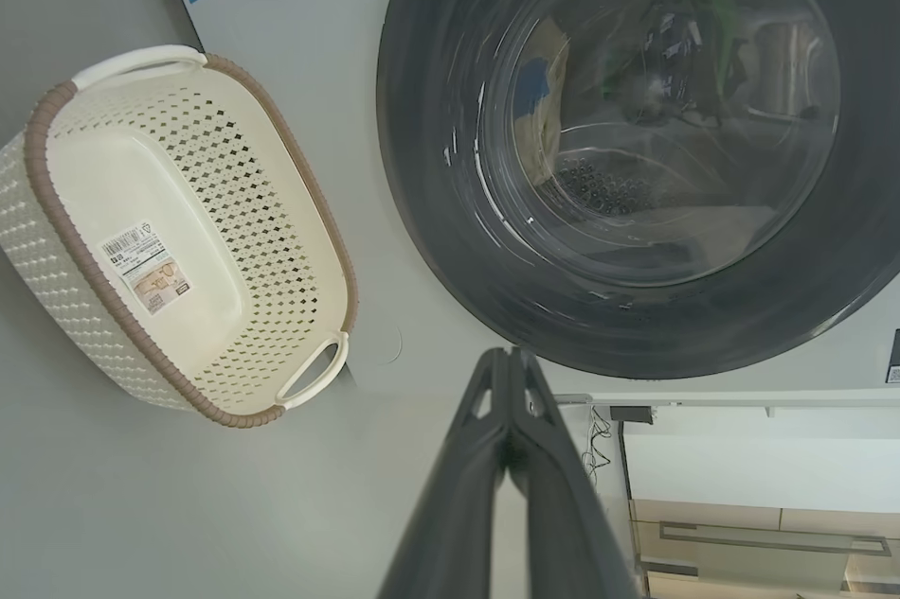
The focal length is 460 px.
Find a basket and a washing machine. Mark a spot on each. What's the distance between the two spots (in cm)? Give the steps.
Basket: pixel (158, 215), depth ≈ 46.2 cm
Washing machine: pixel (714, 177), depth ≈ 44.8 cm
Offset in the image plane ≈ 55.9 cm
Depth offset = 46.2 - 44.8 = 1.4 cm
Distance = √(offset in the image plane² + depth offset²) = √(55.9² + 1.4²) = 55.9 cm
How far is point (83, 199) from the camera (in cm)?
39.8
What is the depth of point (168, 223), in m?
0.471
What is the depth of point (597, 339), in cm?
48.5
